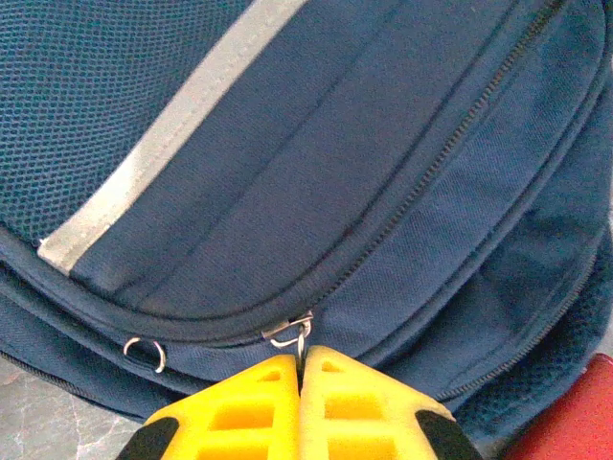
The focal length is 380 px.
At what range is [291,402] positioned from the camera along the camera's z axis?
6.7 centimetres

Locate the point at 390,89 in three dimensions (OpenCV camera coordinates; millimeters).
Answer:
(25, -40, 108)

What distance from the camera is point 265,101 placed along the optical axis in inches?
4.08

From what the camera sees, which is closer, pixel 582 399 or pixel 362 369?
pixel 362 369

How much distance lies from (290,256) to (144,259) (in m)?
0.04

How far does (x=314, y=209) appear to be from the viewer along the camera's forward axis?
0.11 m

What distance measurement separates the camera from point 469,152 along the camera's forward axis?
0.12m

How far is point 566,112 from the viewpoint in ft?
0.44

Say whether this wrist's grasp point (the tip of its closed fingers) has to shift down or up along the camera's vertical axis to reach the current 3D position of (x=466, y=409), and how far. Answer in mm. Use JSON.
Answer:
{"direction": "down", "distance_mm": 48}

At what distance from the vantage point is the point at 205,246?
10.5 centimetres

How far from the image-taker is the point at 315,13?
10.3cm

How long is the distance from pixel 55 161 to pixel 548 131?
159mm

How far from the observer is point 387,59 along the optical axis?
0.11m

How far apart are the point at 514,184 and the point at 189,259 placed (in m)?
0.11

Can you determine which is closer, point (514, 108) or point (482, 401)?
point (514, 108)

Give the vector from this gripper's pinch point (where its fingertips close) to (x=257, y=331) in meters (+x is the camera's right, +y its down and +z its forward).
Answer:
(-0.014, -0.007, 0.011)

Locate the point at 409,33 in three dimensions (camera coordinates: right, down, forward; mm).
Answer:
(31, -56, 107)

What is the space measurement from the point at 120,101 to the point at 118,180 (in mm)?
22

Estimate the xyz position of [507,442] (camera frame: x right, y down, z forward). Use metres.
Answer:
(0.104, 0.107, 0.188)

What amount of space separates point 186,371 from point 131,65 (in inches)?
3.74

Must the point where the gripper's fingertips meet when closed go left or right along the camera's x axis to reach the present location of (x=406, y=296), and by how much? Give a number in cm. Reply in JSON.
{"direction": "right", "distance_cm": 3.5}

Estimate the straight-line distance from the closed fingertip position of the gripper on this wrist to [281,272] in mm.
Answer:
28

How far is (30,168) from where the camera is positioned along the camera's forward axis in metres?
0.10

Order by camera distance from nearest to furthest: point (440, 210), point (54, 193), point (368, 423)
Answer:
point (368, 423), point (54, 193), point (440, 210)

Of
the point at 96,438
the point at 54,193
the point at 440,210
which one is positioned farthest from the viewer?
the point at 96,438

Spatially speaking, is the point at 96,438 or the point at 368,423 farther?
the point at 96,438

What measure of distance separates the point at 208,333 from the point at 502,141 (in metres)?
0.12
